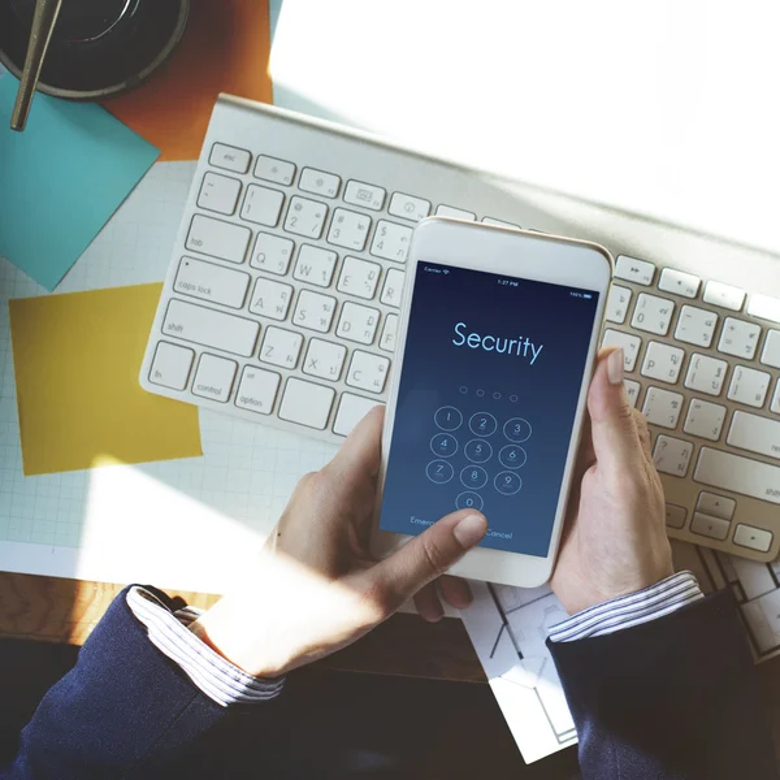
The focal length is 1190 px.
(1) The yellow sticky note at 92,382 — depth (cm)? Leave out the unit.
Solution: 49.4
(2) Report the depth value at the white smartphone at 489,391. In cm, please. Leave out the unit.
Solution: 44.0
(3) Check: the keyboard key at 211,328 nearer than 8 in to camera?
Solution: No.
